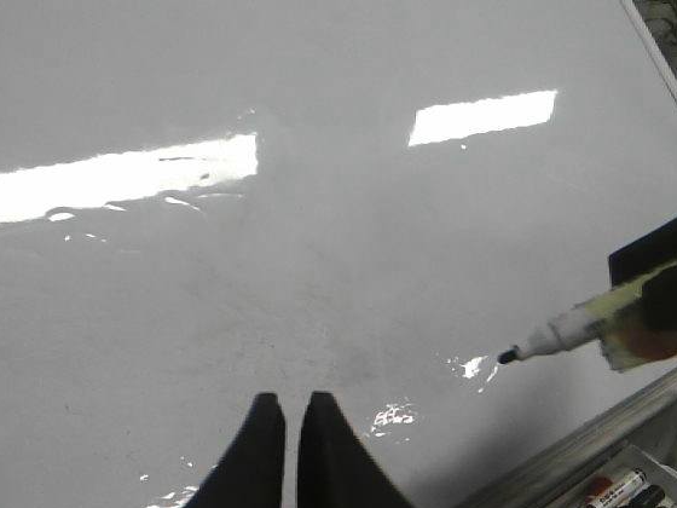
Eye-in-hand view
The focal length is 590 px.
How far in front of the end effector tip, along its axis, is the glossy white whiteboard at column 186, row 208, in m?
Around 0.193 meters to go.
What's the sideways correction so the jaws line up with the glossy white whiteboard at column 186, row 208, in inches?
Maybe 2.0 inches to the left.
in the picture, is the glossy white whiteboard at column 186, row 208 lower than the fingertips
No.
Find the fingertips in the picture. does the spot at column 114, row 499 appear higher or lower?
In the picture, the spot at column 114, row 499 appears lower than the fingertips.
